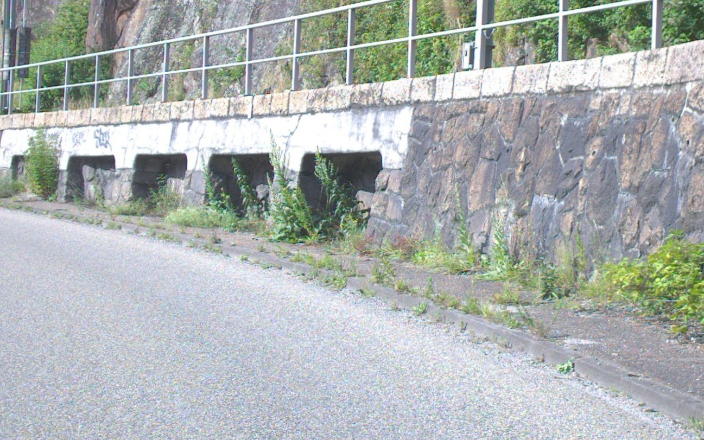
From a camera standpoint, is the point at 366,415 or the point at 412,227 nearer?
the point at 366,415

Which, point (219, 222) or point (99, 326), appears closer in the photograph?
point (99, 326)

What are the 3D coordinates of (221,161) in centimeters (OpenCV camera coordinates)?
(-201, -90, 2867)

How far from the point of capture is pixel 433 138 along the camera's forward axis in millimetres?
21547

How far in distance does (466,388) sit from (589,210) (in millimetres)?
5833

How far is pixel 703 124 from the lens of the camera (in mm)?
15308

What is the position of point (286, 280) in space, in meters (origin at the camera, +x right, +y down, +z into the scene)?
(-0.71, 0.66, 20.38)

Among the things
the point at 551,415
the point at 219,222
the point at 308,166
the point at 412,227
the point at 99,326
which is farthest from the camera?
the point at 219,222

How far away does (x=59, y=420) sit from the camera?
1071 cm

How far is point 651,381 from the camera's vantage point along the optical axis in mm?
11183

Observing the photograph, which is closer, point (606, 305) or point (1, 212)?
point (606, 305)

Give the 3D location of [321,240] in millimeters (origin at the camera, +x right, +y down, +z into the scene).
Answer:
(-402, 269, 24741)

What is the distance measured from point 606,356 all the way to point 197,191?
782 inches

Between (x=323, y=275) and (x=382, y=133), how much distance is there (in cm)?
335

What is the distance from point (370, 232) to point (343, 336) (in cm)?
783

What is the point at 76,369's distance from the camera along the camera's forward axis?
42.5ft

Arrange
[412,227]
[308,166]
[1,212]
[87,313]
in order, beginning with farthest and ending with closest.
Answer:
[1,212] → [308,166] → [412,227] → [87,313]

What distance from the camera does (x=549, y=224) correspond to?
18.2 meters

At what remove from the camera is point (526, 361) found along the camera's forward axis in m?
13.1

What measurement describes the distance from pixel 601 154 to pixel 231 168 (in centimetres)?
1204

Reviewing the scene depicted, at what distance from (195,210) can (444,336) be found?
14724 millimetres

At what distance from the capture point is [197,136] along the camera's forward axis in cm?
3022

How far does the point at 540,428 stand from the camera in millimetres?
10177
